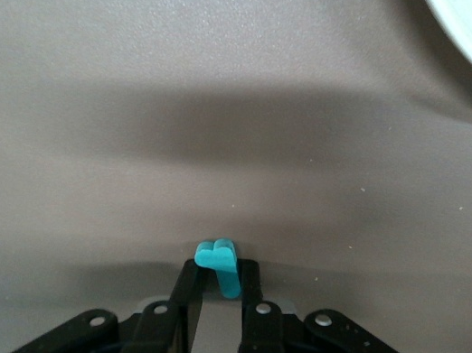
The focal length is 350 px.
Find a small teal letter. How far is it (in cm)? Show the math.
Location: (220, 263)
Edge pixels: (212, 240), (221, 294)
Apparent size = sqrt((221 - 212)**2 + (294 - 240)**2) = 55 px
Actual size ~ 2.4 cm
Distance from the camera = focal length * actual size / apparent size = 350 * 2.4 / 55 = 15.3 cm
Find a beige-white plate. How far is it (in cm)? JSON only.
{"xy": [455, 11], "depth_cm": 11.8}
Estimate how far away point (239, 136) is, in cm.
14.2
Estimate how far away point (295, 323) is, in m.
0.117
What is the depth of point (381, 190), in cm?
14.9
